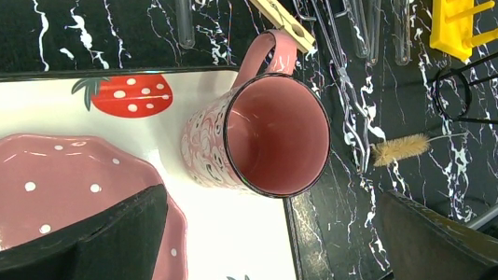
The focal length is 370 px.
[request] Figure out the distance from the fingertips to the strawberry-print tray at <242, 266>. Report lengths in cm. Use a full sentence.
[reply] The Euclidean distance from the gripper fingertips to the strawberry-print tray at <242, 266> is 23.1 centimeters.
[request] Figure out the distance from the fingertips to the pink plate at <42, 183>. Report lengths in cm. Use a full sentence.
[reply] The Euclidean distance from the gripper fingertips to the pink plate at <42, 183> is 21.7 centimeters.
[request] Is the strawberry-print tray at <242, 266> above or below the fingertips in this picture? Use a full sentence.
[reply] The strawberry-print tray at <242, 266> appears below the fingertips in the picture.
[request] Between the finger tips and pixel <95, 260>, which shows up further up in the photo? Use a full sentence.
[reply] The finger tips are further up in the photo.
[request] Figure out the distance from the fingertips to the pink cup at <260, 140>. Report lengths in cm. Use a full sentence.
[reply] The Euclidean distance from the gripper fingertips to the pink cup at <260, 140> is 20.7 centimeters.
